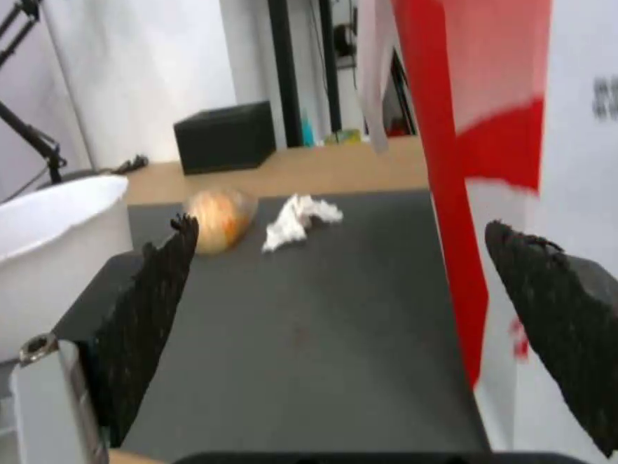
Prompt: How far back from the lens is the crumpled white tissue at (298, 217) (m)?
Response: 0.476m

Prompt: Estimate the camera's range to the spot at pixel (429, 116). Answer in m.
Response: 0.191m

Prompt: If you stretched a string from the spot at pixel (95, 146) straight to the crumpled white tissue at (298, 217), how long would it be (m)?
Response: 0.871m

